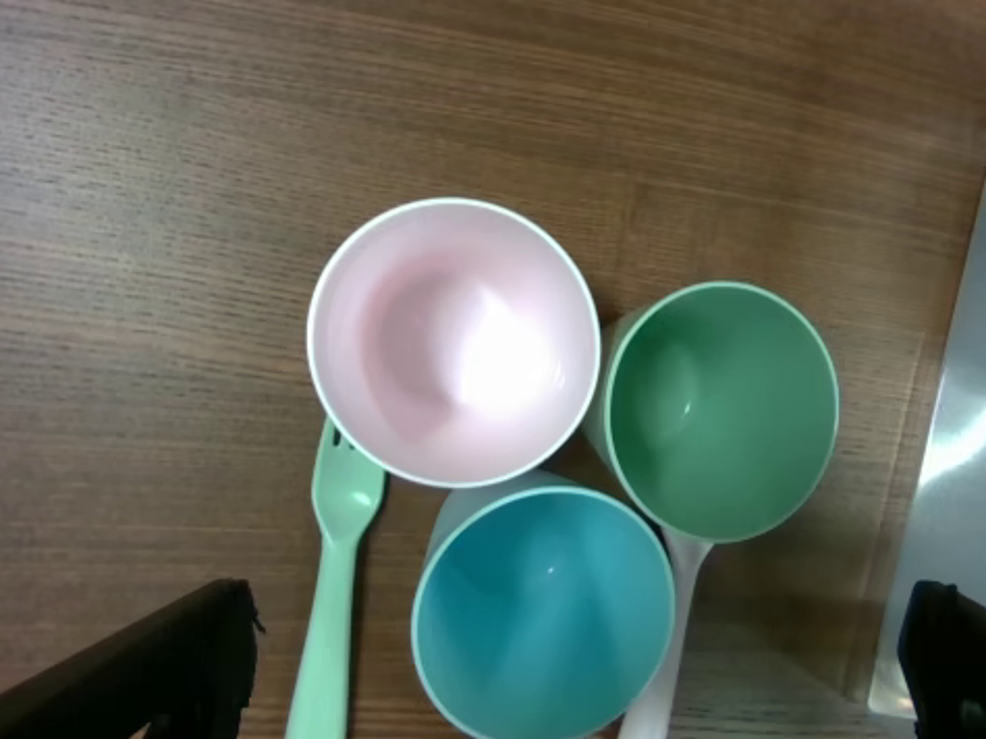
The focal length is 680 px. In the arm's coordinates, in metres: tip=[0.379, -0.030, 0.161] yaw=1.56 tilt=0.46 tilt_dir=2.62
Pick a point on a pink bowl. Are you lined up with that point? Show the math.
Pink bowl: pixel (453, 341)
Spot straight below the gripper: (501, 480)
Error right in the picture ≈ -0.008 m
Error up in the picture ≈ 0.037 m
Picture right, in the arm's axes = (cos(yaw), sin(yaw)) = (cos(1.56), sin(1.56)) = (0.011, 1.000)
Picture up, in the arm's axes = (-sin(yaw), cos(yaw)) = (-1.000, 0.011)
Move = error right × picture right + error up × picture up = -0.008 × (0.011, 1.000) + 0.037 × (-1.000, 0.011) = (-0.037, -0.008) m
Goal = tip + move = (0.379, -0.030) + (-0.037, -0.008) = (0.342, -0.038) m
Distance to move = √((-0.037)² + (-0.008)²) = 0.038 m
Lined up (within 0.02 m)? 0.038 ≥ 0.02, so no
